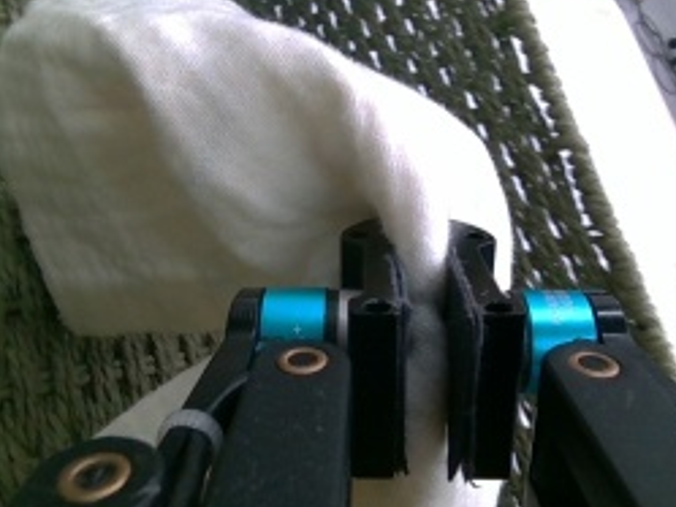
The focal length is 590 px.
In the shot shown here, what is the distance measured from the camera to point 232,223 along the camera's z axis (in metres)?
0.11

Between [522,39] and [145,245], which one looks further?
[522,39]

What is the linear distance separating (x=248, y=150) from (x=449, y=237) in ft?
0.13

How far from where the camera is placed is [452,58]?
7.72 inches

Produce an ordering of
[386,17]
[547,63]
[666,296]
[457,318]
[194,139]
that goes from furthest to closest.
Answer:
[666,296] > [386,17] > [547,63] > [194,139] > [457,318]

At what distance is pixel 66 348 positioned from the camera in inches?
6.79

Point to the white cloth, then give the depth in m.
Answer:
(191, 174), 0.108 m

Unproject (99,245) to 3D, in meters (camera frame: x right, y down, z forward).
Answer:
(-0.056, -0.002, 0.140)

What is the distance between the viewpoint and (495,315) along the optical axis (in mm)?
77

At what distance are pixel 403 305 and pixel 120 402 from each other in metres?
0.13

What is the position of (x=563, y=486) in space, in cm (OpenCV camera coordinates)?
(2.7, 2.8, 6.9)

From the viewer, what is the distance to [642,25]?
332.5 cm

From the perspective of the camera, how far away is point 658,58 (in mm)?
3332

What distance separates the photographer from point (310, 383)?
0.218 feet

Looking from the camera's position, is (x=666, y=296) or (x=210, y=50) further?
(x=666, y=296)

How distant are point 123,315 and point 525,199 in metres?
0.12

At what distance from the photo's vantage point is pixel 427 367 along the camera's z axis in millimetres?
91

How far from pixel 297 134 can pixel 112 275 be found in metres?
0.07
